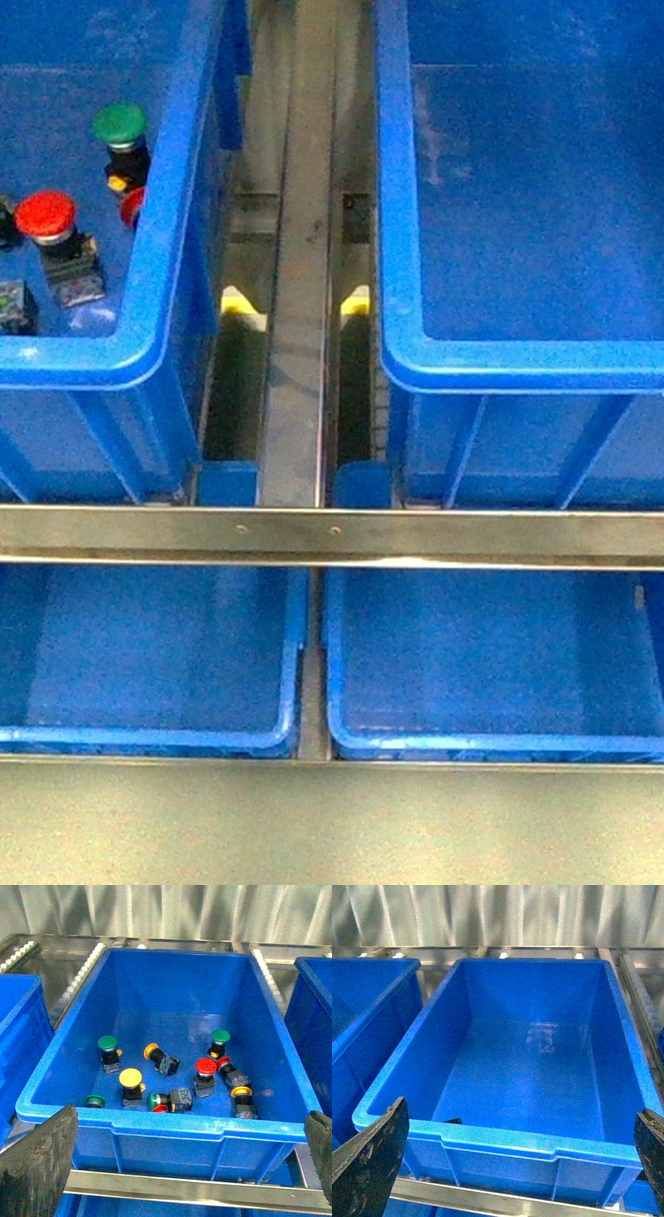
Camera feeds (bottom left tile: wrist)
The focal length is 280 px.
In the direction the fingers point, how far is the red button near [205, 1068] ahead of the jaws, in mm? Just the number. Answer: 348
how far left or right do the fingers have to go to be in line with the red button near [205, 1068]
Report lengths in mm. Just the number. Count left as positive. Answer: -70
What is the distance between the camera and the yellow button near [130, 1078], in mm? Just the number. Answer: 482
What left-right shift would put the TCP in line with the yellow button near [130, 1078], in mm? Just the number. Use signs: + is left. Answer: 65
